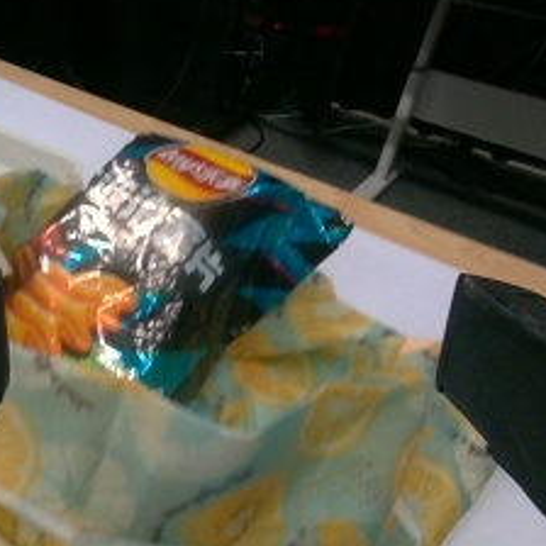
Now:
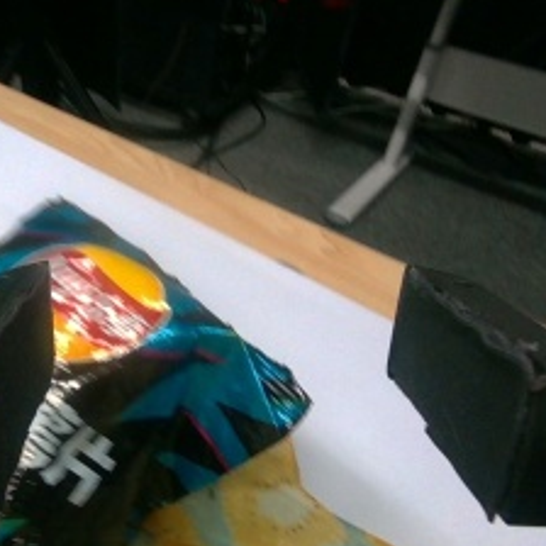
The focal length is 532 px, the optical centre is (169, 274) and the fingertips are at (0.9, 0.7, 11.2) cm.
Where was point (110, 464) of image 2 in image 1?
[221, 270]
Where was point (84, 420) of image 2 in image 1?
[207, 235]
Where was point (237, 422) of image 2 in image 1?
[301, 250]
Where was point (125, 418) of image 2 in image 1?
[230, 242]
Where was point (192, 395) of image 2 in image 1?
[269, 239]
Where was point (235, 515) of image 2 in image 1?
[299, 319]
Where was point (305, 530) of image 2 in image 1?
[349, 319]
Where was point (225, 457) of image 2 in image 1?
[294, 276]
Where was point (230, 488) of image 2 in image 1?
[294, 305]
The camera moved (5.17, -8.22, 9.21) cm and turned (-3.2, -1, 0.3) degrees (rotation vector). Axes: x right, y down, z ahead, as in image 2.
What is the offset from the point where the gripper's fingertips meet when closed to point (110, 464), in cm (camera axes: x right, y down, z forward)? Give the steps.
In image 1: (221, 270)
Lens distortion: small
With the camera's turn undone = (221, 270) rotated by (3.2, 1, -0.3) degrees = (230, 240)
Disparity in y = 240 - 464 = -224 px
Pixels from centre = 240 - 274 = -34 px
Depth = (focal length × move down - pixels from centre × move ahead) / disparity = (532 × (-8.22) - (-34) × 9.21) / (-224) = (-4373.04 - (-313.14)) / (-224) = -4059.9 / (-224) = 18.1 cm
Right of the camera = (x - centre x) × depth / focal length = (110 - 169) × 18.1 / 532 = -2.0 cm
Down from the camera = (y - centre y) × depth / focal length = (464 - 274) × 18.1 / 532 = 6.5 cm
From the fingertips = (right, down, depth) - fingertips = (-2.0, 6.5, 18.1) - (0.9, 0.7, 11.2) = (-2.9, 5.8, 6.9) cm
Between the fingers? no
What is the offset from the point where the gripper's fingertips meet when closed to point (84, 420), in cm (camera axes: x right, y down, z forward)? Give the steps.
In image 1: (207, 235)
Lens distortion: small
With the camera's turn undone = (207, 235) rotated by (3.2, 1, -0.3) degrees = (216, 205)
Disparity in y = 205 - 420 = -215 px
Pixels from centre = 205 - 274 = -69 px
Depth = (focal length × move down - pixels from centre × move ahead) / disparity = (532 × (-8.22) - (-69) × 9.21) / (-215) = (-4373.04 - (-635.49)) / (-215) = -3737.55 / (-215) = 17.4 cm
Right of the camera = (x - centre x) × depth / focal length = (84 - 169) × 17.4 / 532 = -2.8 cm
Down from the camera = (y - centre y) × depth / focal length = (420 - 274) × 17.4 / 532 = 4.8 cm
From the fingertips = (right, down, depth) - fingertips = (-2.8, 4.8, 17.4) - (0.9, 0.7, 11.2) = (-3.7, 4.1, 6.2) cm
Between the fingers? no
